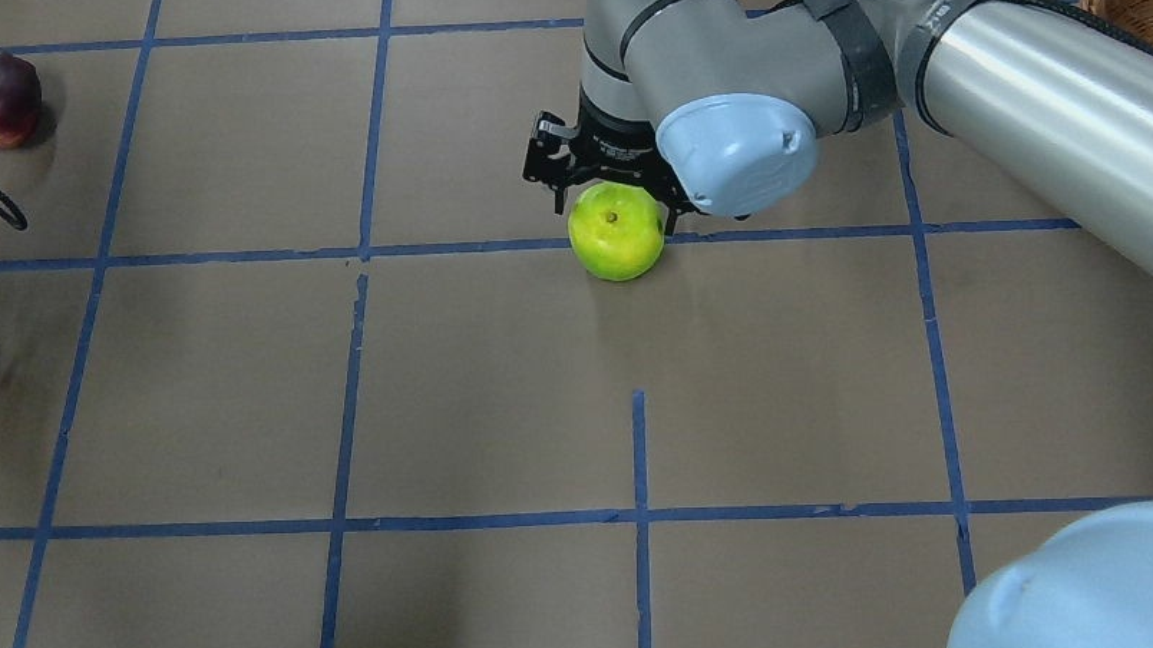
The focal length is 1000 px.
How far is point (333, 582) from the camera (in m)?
0.775
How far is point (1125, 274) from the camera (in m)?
0.846
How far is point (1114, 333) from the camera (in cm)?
82.8
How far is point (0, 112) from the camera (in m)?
0.908
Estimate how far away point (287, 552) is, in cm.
79.1
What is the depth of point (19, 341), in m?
0.874
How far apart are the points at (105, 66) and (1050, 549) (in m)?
1.004
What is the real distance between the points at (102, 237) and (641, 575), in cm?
57.2
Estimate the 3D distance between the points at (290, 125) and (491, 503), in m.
0.415
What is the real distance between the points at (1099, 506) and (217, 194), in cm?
79.9
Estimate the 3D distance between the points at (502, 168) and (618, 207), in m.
0.149
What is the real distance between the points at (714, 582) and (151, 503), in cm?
45.5
